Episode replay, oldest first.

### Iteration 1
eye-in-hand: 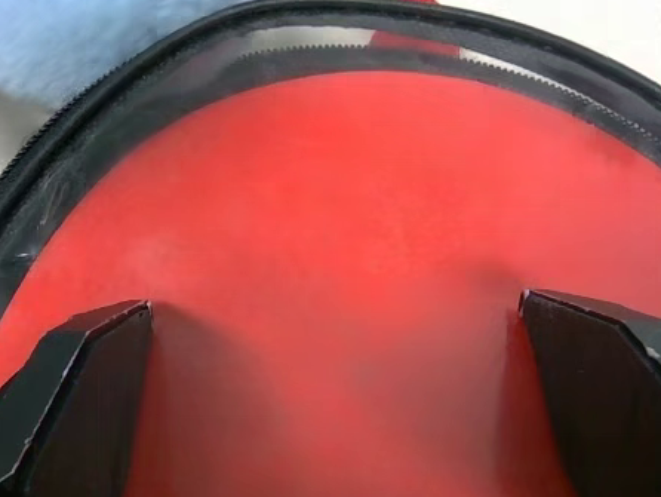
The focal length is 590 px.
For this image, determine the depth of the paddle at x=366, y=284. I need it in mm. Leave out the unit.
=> 110
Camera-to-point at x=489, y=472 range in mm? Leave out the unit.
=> 96

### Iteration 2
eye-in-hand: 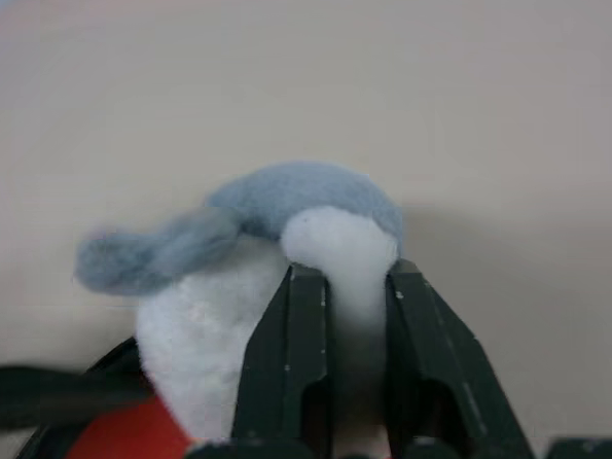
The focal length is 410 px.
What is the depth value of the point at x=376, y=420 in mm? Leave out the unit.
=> 77

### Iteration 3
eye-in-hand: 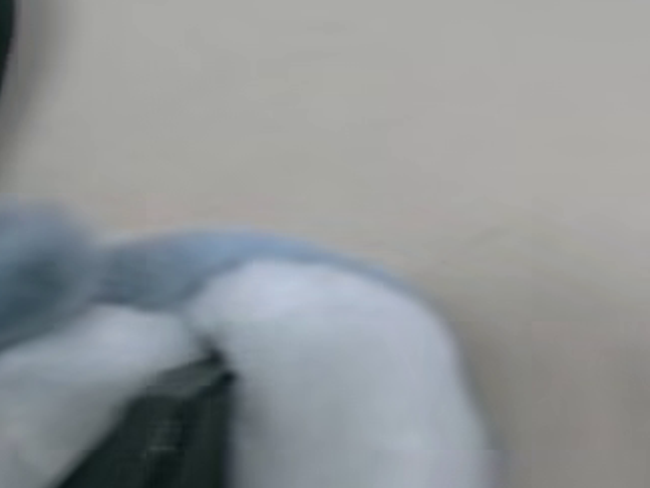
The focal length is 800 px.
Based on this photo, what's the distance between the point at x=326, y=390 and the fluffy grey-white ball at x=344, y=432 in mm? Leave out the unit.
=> 6
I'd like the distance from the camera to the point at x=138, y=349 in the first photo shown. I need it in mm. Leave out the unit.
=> 93
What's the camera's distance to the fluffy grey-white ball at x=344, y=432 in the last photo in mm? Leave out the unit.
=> 94
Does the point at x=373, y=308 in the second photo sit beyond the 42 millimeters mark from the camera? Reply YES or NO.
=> YES.
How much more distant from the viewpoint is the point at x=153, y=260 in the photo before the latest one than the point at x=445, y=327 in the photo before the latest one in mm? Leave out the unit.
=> 21
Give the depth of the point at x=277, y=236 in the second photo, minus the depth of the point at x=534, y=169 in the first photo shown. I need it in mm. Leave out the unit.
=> -33
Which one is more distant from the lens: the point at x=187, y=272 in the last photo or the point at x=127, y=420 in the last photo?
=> point at x=187, y=272 in the last photo
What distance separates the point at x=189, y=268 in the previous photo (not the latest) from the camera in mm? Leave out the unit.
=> 90
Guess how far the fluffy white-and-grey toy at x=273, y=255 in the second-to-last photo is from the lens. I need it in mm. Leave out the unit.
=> 96
